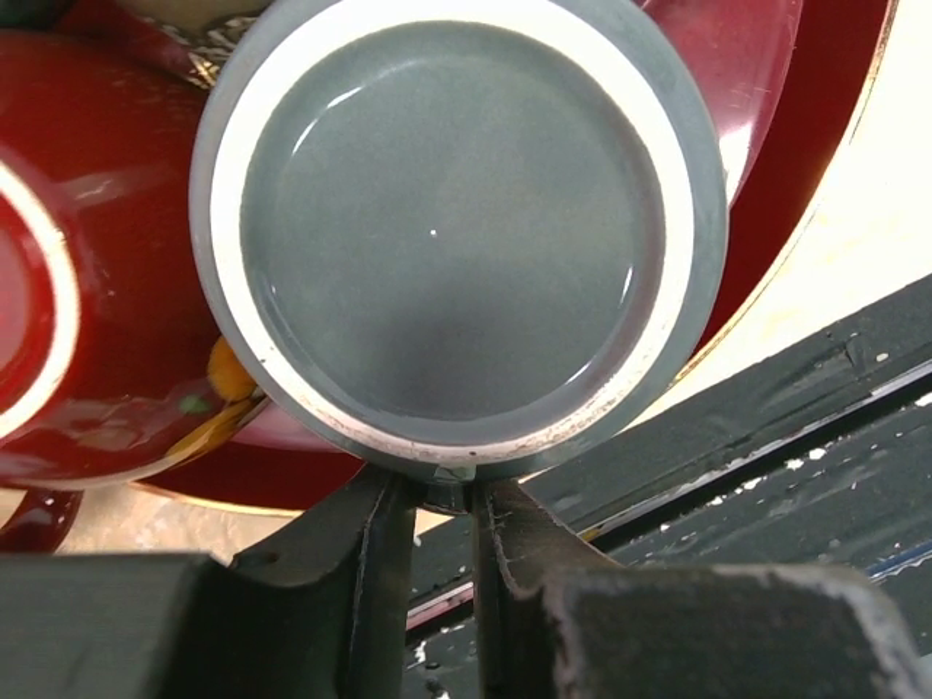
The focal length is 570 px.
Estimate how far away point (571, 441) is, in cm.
9.9
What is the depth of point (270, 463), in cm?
19.1
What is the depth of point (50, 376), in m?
0.09
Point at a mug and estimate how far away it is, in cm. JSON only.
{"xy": [124, 385], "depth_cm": 10.4}
